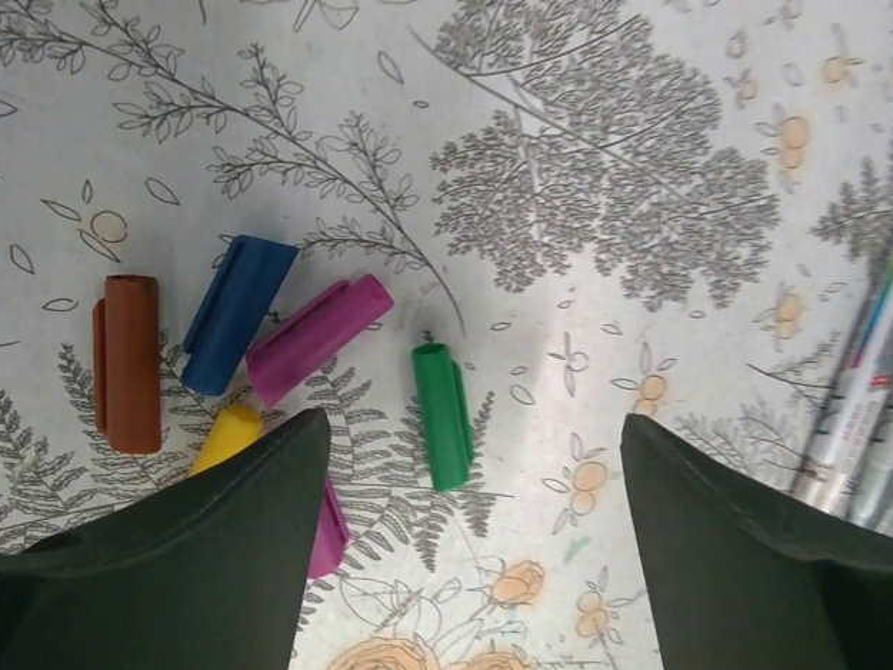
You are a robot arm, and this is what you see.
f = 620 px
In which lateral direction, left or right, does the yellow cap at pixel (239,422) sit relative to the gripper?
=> left
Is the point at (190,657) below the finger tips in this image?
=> yes
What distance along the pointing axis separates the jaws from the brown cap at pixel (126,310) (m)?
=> about 0.014m
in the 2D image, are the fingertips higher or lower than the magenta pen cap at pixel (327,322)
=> lower
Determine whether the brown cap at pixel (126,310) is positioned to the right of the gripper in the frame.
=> no
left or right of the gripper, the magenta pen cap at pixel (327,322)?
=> left
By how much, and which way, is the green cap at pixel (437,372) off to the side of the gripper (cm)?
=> left: 1.2cm
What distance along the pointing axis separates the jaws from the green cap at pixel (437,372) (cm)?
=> about 2.1cm
